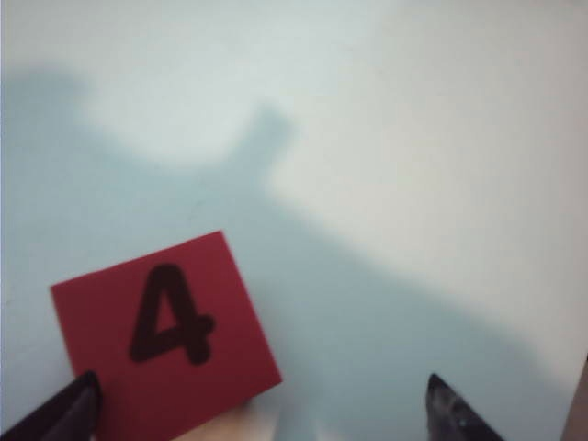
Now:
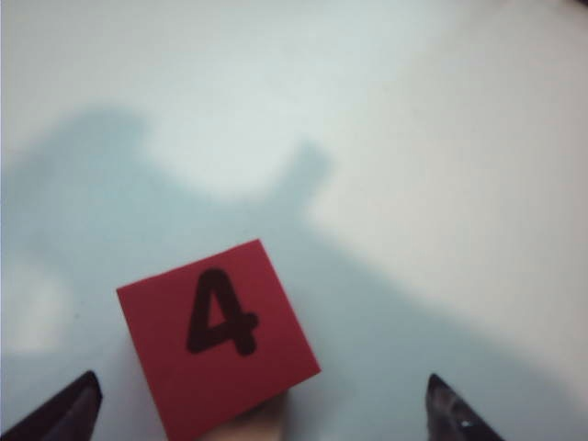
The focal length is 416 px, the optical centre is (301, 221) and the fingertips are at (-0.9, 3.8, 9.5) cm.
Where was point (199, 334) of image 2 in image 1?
[145, 341]
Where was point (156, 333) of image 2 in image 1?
[95, 340]
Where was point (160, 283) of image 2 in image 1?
[101, 281]
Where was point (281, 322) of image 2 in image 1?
[240, 322]
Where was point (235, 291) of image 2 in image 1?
[188, 289]
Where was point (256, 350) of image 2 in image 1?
[211, 358]
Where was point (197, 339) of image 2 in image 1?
[142, 346]
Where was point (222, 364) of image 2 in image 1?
[170, 376]
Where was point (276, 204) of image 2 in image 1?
[233, 178]
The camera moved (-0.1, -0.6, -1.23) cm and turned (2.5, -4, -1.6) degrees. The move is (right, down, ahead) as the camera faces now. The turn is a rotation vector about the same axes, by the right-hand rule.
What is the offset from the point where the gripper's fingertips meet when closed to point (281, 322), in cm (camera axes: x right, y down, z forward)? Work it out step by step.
Same point in image 1: (240, 322)
Lens distortion: too large to triangulate
Estimated depth ≈ 13.9 cm
Right of the camera = (x − centre x) × depth / focal length = (281 − 301) × 13.9 / 416 = -0.7 cm
Down from the camera = (y − centre y) × depth / focal length = (322 − 221) × 13.9 / 416 = 3.4 cm
From the fingertips = (right, down, depth) − fingertips = (-0.7, 3.4, 13.9) − (-0.9, 3.8, 9.5) = (0.2, -0.4, 4.4) cm
Would the fingertips close on that exact spot? no
